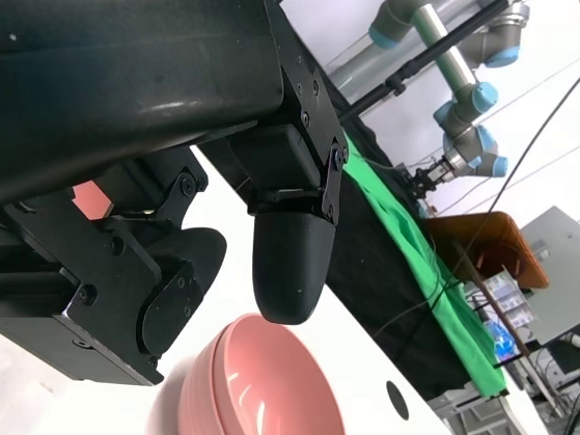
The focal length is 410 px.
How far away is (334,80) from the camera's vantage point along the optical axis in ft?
5.996

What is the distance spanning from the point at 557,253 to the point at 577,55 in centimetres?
103.4

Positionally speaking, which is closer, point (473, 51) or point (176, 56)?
point (176, 56)

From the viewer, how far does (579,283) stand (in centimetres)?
132.1

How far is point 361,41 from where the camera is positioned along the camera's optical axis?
218.4 centimetres

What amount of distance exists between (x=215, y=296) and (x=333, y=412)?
143 mm

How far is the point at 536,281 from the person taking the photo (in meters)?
1.071

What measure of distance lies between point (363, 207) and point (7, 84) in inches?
33.12

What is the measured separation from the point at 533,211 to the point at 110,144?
239.2 cm

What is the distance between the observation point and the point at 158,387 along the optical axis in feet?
0.860

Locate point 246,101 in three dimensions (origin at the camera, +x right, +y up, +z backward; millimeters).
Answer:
(-9, 25, -87)

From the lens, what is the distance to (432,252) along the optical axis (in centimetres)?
109.1

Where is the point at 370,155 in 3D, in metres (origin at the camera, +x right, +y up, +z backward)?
(0.242, 0.186, -1.228)

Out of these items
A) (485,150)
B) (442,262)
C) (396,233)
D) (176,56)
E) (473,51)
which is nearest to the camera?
(176,56)

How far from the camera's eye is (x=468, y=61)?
1.796 m

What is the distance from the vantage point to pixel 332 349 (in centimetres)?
51.8

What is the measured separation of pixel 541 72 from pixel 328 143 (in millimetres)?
2224

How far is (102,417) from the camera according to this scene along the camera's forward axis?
0.720 feet

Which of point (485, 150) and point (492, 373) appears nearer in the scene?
point (492, 373)

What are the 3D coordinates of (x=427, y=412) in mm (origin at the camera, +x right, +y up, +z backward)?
(234, -331, -693)

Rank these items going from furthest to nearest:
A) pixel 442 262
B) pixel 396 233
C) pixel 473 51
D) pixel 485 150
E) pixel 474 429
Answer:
pixel 474 429
pixel 473 51
pixel 485 150
pixel 442 262
pixel 396 233

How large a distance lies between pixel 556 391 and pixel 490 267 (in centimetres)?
270.8

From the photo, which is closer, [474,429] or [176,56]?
[176,56]
